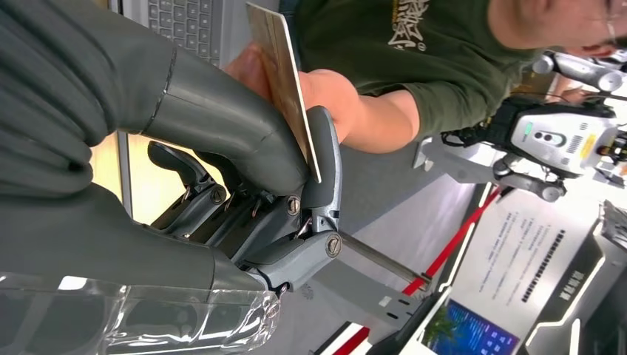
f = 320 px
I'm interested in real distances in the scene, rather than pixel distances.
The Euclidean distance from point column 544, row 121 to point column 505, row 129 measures twenty centimetres.
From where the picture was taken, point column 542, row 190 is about two hundred three centimetres away.
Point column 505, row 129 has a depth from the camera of one hundred ninety-one centimetres.
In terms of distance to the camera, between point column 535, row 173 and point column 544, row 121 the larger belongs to point column 535, row 173.
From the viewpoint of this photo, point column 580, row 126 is one hundred seventy-four centimetres away.
